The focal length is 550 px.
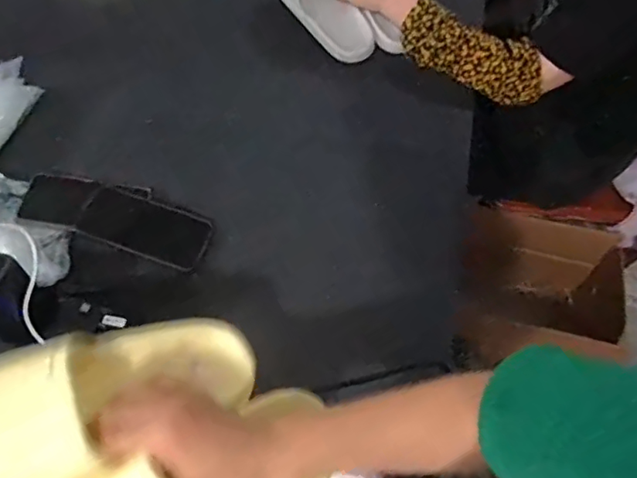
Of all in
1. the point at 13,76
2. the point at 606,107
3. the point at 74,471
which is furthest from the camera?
the point at 606,107

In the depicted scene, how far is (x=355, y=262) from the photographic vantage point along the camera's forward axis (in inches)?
38.31

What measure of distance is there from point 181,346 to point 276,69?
1.992 feet

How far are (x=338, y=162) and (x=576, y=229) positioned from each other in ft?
2.16

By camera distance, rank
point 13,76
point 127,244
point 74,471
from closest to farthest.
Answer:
point 74,471 → point 127,244 → point 13,76

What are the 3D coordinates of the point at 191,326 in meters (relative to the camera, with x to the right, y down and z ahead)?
(-0.108, 0.073, 0.461)

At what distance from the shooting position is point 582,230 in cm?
127.8

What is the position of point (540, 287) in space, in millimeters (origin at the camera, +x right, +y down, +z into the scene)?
(536, 116, 1359)

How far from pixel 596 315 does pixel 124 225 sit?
3.806 ft

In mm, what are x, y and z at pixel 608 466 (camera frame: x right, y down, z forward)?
(142, 112, 279)

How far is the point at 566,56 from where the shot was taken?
3.645ft

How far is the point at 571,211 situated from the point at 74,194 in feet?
3.44

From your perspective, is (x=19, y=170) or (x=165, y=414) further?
(x=19, y=170)

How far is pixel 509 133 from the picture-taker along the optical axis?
1.22m

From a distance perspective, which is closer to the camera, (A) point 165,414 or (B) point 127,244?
(A) point 165,414

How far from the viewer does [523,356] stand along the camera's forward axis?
0.39 metres

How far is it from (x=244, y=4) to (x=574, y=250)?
91.8 cm

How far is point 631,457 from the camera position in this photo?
271mm

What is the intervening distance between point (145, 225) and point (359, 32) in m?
0.47

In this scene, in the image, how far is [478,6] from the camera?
1.09m

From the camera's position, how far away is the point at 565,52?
3.633 ft

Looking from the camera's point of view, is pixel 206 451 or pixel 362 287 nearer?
pixel 206 451

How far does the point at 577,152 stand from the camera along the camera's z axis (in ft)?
3.90
